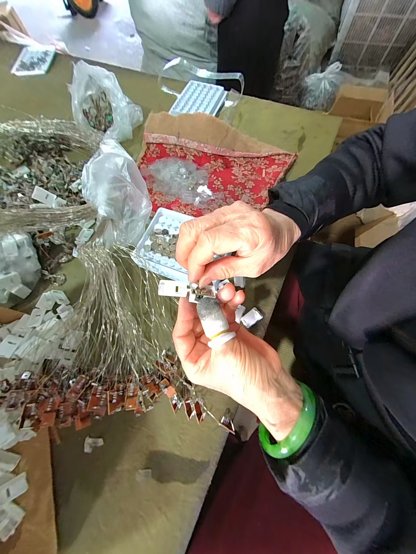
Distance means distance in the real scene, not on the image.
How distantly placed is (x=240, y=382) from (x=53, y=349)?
24.9cm

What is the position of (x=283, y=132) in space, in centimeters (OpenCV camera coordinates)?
(15.8, -30.4, 41.7)

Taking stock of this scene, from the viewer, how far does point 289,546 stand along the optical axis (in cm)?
20.9

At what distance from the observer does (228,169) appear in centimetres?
37.1

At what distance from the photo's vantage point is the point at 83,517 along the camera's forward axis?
212mm

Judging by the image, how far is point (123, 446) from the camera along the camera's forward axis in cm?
23.3

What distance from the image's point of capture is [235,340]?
18.1 centimetres

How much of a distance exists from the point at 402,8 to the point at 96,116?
254.1 centimetres

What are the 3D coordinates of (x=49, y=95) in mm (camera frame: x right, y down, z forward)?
(-420, -482, 528)

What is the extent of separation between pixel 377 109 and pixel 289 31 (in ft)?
2.354

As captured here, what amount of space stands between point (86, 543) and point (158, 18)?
1.810 meters

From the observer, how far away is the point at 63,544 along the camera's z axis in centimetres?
20.3

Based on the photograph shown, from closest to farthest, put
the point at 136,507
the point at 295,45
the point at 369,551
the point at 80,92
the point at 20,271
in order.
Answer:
1. the point at 369,551
2. the point at 136,507
3. the point at 20,271
4. the point at 80,92
5. the point at 295,45

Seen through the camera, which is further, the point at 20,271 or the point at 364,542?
the point at 20,271

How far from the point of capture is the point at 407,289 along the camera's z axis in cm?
14.8

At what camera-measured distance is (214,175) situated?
1.185 ft

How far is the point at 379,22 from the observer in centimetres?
153.9

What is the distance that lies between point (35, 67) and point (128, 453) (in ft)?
3.028

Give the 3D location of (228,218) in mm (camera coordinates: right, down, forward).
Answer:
(17, -48, 165)

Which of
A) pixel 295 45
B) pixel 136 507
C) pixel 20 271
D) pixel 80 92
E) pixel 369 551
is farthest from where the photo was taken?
pixel 295 45

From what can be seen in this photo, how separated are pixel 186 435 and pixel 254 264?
21.6cm

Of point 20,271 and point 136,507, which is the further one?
point 20,271

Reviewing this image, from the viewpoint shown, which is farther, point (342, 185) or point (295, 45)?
point (295, 45)
